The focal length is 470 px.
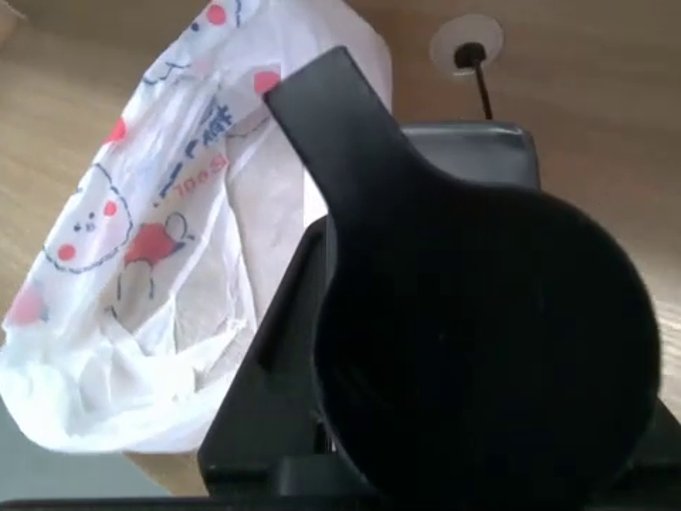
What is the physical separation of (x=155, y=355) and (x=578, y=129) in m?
0.337

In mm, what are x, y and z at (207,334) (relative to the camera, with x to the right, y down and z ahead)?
(-95, 57, 339)

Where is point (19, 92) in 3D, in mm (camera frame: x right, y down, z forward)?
(-370, -188, 553)

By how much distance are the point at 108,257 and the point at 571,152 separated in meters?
0.336

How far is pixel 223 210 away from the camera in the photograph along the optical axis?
37.2cm

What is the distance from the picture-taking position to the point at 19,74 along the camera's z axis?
567 millimetres

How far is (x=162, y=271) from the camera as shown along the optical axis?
37.4cm

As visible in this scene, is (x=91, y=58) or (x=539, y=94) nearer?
(x=539, y=94)

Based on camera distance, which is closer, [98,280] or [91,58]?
[98,280]

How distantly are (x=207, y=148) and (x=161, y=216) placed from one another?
68mm

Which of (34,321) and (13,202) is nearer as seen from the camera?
(34,321)

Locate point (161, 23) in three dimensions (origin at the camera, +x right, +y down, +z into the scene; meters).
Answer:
(-0.193, -0.251, 0.509)

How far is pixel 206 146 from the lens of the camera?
39.2cm

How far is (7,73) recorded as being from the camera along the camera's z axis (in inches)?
22.73

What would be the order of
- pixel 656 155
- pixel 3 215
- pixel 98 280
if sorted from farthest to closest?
pixel 3 215
pixel 98 280
pixel 656 155

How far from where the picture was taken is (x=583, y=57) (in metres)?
0.321

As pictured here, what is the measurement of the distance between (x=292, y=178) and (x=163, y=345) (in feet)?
0.511

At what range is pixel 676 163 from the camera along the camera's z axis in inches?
10.72

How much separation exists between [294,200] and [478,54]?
18.4 cm

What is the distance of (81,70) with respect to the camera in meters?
0.526

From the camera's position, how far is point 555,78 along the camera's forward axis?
323 millimetres

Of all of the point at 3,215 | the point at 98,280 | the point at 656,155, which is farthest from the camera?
the point at 3,215

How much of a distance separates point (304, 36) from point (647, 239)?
255mm
